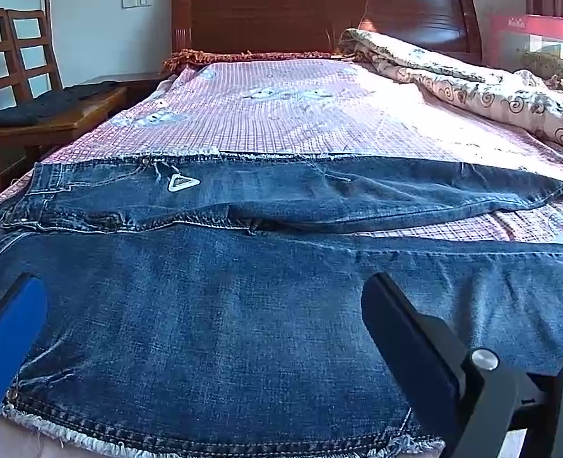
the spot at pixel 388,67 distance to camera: 137.2 cm
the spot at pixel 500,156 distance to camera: 63.5 cm
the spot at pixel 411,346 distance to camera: 9.0 cm
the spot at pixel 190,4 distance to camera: 170.4 cm
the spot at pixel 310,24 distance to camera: 180.9 cm
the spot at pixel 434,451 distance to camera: 18.5 cm
